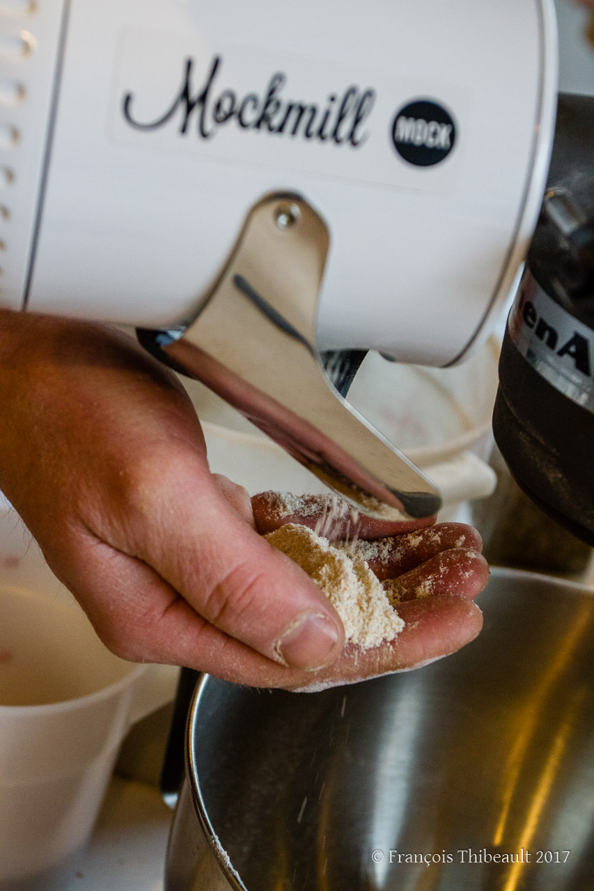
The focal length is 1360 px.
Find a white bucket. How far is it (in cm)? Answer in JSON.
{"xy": [391, 409], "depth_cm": 77.8}
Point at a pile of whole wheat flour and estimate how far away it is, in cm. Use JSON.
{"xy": [342, 584], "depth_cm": 50.7}
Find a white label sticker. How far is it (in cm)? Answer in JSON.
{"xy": [286, 111], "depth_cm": 36.2}
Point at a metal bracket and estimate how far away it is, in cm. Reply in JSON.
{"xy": [289, 362], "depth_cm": 39.4}
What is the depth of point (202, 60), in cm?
35.9
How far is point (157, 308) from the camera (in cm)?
38.7
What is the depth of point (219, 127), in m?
0.361
